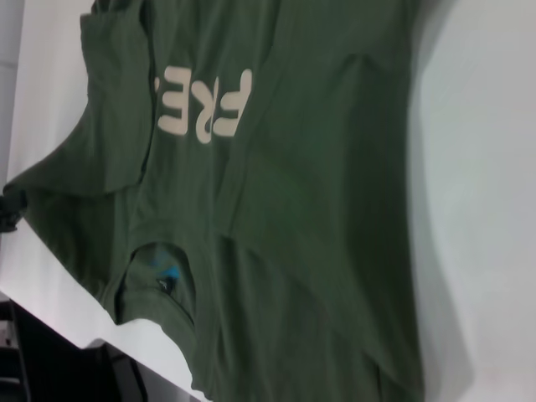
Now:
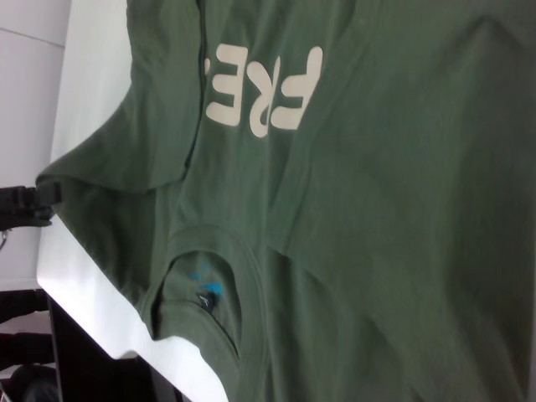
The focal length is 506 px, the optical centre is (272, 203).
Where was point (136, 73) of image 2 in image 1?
[92, 92]
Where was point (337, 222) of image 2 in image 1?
[268, 207]
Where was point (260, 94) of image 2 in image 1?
[203, 107]
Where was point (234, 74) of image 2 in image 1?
[181, 91]
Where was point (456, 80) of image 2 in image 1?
[345, 97]
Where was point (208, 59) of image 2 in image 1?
[157, 79]
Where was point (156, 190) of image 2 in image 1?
[114, 193]
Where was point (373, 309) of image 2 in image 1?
[296, 271]
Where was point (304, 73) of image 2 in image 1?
[238, 90]
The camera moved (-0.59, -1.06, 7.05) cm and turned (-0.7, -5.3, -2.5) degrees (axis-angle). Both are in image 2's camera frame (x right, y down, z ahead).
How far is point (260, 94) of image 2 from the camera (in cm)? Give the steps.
In image 1: (203, 107)
Lens distortion: small
Without the rotation = (203, 107) rotated by (0.7, 5.3, 2.5) degrees = (254, 99)
Parallax in x = 254 − 260 = -6 px, too small to triangulate
Estimated depth ≈ 34.0 cm
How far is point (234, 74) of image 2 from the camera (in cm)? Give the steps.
In image 1: (181, 91)
Lens distortion: small
Without the rotation = (181, 91) rotated by (0.7, 5.3, 2.5) degrees = (233, 83)
Parallax in y = 83 − 74 = 9 px, too small to triangulate
Estimated depth ≈ 36.0 cm
